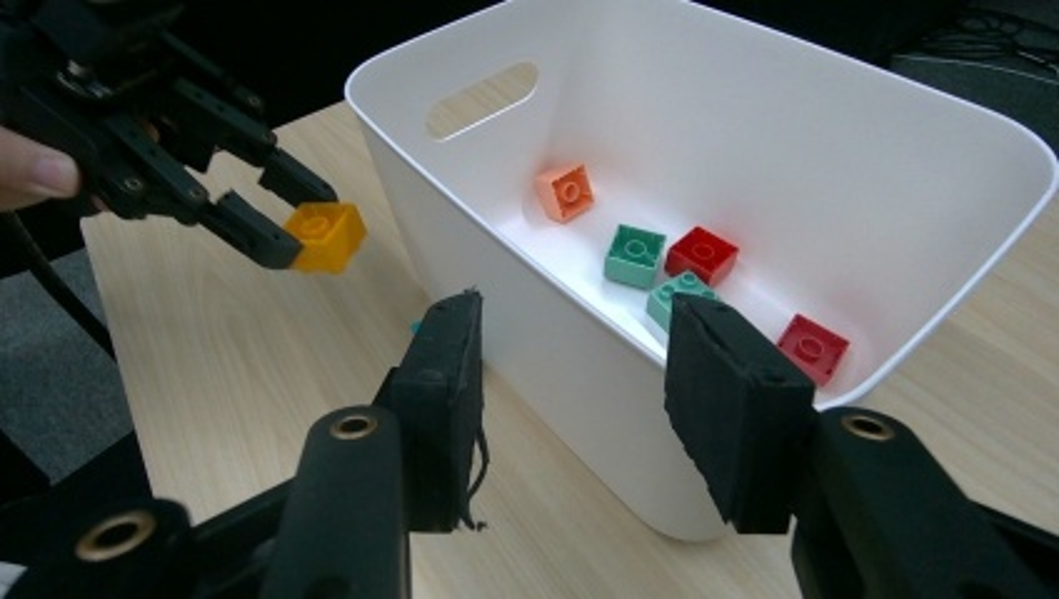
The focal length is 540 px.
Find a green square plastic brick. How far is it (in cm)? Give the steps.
Location: (633, 255)
Opposite edges: (626, 284), (640, 230)
Size in the image = sqrt((640 - 626)**2 + (284 - 230)**2) = 56 px
Real size ~ 3.7 cm
Depth = focal length * real size / size in the image = 540 * 3.7 / 56 = 35.7 cm
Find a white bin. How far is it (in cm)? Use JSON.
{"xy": [872, 188], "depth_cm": 25.8}
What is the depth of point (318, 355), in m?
0.34
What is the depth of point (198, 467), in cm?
29.7
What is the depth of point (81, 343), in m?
1.16
